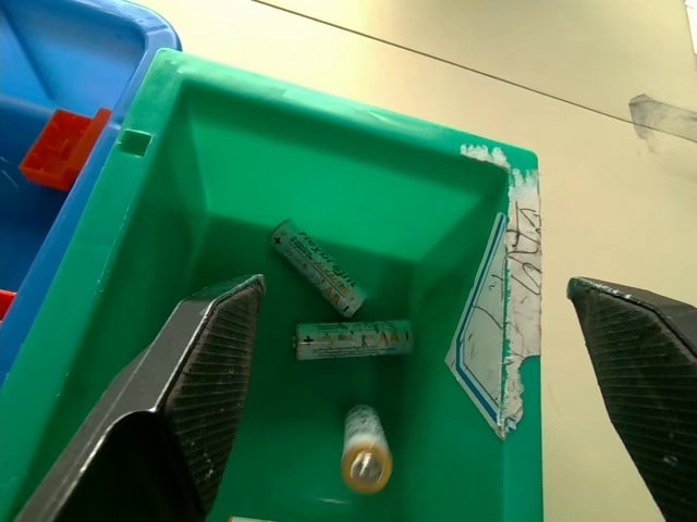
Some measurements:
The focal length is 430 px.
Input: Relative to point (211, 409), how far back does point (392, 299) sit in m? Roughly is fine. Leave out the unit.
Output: 0.13
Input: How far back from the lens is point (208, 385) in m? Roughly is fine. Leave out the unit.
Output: 0.07
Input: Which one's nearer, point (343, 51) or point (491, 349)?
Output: point (491, 349)
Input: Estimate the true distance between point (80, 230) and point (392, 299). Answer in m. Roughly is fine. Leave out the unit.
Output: 0.13
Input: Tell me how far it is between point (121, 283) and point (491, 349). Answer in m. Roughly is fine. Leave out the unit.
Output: 0.10
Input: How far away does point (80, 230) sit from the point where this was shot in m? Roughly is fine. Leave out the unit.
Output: 0.10
